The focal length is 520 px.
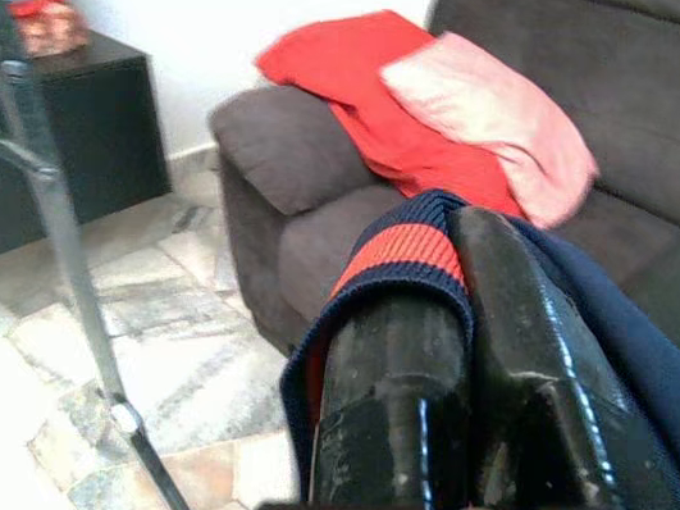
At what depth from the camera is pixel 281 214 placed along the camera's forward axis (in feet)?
2.938

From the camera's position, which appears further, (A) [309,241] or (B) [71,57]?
(B) [71,57]

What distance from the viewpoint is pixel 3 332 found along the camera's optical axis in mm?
1206

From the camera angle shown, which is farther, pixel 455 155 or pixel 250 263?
pixel 250 263

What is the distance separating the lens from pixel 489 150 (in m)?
0.803

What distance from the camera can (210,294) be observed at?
4.278ft

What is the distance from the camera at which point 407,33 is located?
99.8 cm

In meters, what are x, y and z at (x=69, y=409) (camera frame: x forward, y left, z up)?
(1.044, 0.536, -0.307)

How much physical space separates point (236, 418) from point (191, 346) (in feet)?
0.738

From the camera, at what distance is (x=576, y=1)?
92.4 centimetres

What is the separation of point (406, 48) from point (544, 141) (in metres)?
0.311

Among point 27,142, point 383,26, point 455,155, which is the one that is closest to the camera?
point 27,142

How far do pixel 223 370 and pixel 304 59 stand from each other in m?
0.656

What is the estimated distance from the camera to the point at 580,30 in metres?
0.916

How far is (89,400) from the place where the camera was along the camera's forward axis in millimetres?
1061

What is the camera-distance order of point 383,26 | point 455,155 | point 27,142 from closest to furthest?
point 27,142 < point 455,155 < point 383,26

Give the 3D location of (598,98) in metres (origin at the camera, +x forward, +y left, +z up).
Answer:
(0.891, -0.460, 0.278)

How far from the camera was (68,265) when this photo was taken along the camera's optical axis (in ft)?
1.665

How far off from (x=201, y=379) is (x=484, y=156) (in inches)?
28.67

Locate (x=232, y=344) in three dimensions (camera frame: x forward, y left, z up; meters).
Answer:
(1.179, 0.242, -0.202)

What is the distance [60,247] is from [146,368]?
693mm

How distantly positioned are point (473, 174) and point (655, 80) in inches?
14.82
